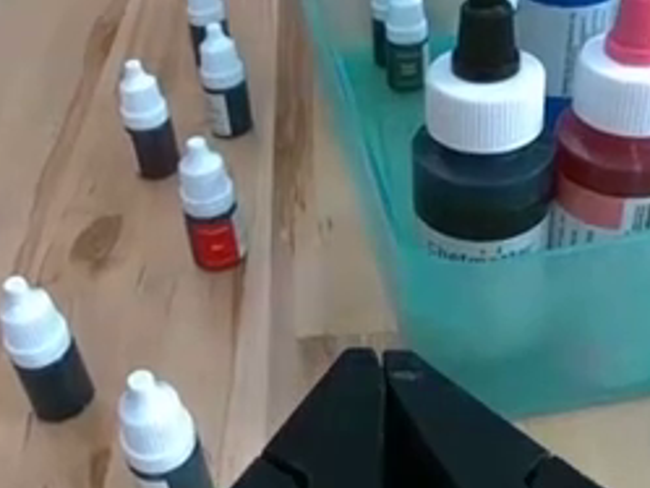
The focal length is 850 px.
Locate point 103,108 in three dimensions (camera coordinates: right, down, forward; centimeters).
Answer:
(-10.4, -6.3, 39.5)

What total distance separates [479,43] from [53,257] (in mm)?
187

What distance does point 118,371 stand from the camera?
26.3cm

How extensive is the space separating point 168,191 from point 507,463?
277 mm

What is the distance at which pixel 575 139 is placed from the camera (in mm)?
210

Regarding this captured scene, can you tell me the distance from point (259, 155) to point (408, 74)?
75mm

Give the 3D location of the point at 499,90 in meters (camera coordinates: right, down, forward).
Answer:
(0.039, -0.035, 0.194)

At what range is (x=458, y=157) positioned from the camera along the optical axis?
0.202m

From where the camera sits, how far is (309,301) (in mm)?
281

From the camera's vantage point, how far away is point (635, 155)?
0.659 ft

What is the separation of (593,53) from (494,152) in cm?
3.4

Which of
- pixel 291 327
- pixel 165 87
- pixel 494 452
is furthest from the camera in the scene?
pixel 165 87

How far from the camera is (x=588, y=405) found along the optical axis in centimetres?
23.7

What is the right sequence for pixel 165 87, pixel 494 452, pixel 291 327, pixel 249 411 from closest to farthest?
1. pixel 494 452
2. pixel 249 411
3. pixel 291 327
4. pixel 165 87

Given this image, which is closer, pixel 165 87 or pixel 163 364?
pixel 163 364

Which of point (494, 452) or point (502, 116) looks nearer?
point (494, 452)

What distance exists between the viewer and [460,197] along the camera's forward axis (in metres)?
0.203

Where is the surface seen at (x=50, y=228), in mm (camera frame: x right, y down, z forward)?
(-105, -6, 324)

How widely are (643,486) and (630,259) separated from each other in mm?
64

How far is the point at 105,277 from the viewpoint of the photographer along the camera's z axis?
0.299 meters

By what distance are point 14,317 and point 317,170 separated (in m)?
0.146

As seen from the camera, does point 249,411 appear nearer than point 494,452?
No

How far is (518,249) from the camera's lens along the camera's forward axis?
0.214m
